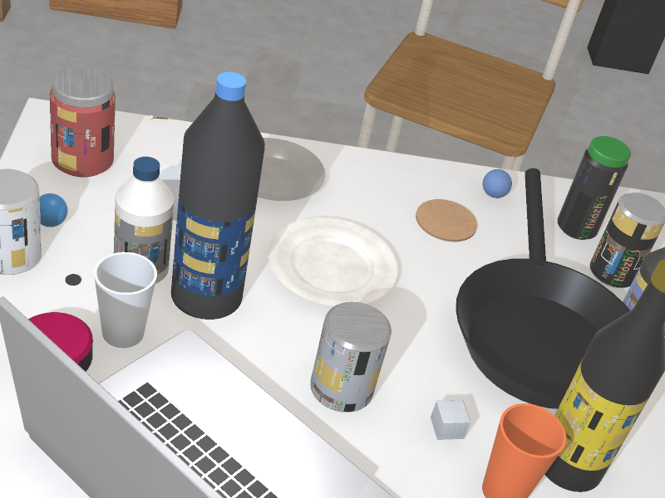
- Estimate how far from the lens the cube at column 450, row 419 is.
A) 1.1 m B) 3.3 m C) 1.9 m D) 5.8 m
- A
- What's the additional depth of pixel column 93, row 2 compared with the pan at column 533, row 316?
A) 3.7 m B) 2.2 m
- B
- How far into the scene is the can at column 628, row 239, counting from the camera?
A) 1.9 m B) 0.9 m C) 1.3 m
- C
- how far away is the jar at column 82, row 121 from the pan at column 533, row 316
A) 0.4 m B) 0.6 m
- B
